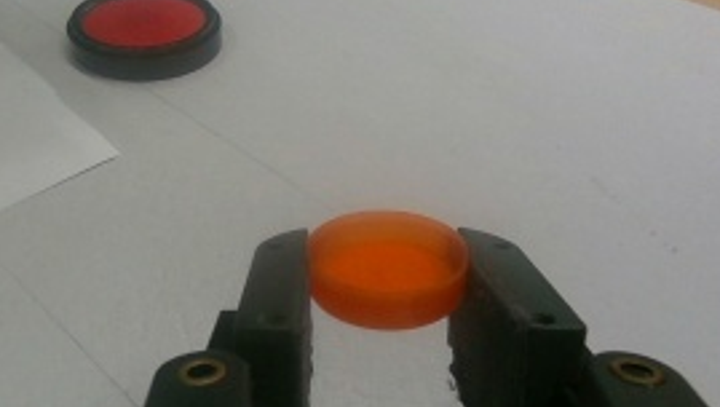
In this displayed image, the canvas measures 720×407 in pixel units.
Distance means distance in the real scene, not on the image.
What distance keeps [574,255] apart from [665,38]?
0.625 feet

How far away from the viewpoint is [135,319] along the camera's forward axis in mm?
164

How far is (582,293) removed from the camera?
0.188 metres

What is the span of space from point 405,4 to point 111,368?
0.256 m

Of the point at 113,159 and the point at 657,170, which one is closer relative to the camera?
the point at 113,159

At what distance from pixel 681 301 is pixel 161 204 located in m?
0.175

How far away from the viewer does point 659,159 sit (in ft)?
0.810

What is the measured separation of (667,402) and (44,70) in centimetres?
26.9

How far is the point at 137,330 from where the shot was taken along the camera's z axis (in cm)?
16.1

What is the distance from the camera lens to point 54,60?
260 mm

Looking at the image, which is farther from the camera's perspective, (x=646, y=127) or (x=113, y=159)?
(x=646, y=127)

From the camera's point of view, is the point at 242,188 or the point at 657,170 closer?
the point at 242,188

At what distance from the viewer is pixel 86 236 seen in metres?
0.185

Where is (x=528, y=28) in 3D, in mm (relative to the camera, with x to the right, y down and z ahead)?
(90, -94, 325)

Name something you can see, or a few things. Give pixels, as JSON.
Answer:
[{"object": "flat orange disc", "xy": [386, 263]}]

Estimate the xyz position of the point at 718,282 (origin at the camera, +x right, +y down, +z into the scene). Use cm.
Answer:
(11.9, 2.7, 19.8)

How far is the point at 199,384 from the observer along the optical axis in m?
0.064

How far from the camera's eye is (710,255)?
0.679 ft
